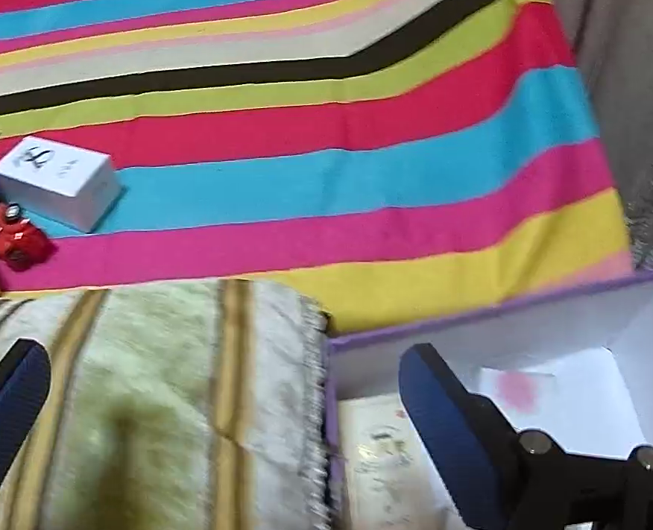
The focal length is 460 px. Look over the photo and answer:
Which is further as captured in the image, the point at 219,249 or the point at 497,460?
the point at 219,249

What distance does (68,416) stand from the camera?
13.1 cm

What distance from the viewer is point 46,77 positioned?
15.45 inches

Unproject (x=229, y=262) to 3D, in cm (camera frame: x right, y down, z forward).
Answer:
(-5.7, -0.2, 26.6)

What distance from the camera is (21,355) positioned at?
8.5cm

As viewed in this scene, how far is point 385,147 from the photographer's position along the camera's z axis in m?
0.340

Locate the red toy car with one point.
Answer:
(10,231)

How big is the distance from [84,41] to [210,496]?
532mm

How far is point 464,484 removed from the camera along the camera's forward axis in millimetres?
80

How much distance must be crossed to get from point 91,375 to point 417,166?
0.259 m

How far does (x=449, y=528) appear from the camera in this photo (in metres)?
0.244

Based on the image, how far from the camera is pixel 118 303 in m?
0.181

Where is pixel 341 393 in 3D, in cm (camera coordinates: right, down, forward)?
(1.1, 8.0, 27.8)

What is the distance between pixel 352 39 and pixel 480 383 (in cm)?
35.5

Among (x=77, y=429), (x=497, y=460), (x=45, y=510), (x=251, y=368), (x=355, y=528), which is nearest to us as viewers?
(x=497, y=460)

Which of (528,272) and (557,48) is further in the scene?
(557,48)

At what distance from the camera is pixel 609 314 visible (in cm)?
30.7

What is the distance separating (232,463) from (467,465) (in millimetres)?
87
